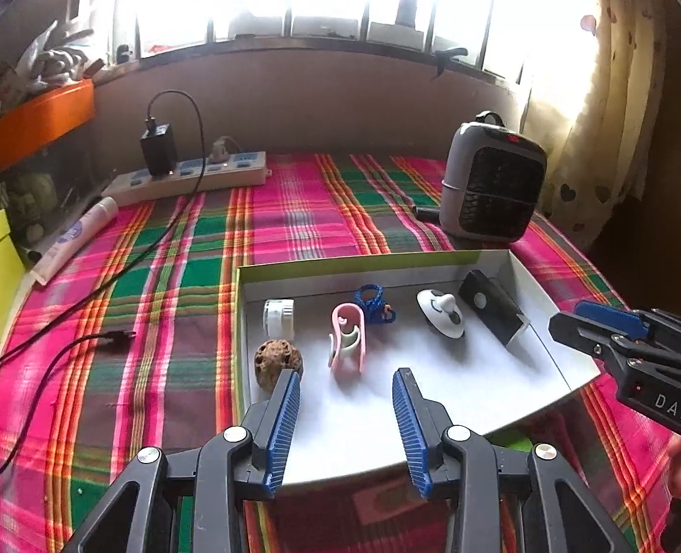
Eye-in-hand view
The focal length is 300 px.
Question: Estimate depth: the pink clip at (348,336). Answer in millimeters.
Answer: It's roughly 189 millimeters from the lens.

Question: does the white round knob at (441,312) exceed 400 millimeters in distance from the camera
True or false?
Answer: false

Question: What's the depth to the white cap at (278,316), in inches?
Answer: I'd say 7.2 inches.

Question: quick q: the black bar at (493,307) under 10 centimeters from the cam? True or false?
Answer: false

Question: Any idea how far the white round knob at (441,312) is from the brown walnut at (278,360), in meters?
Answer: They're about 0.116 meters apart.

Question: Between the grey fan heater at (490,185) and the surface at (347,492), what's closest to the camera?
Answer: Closer: the surface at (347,492)

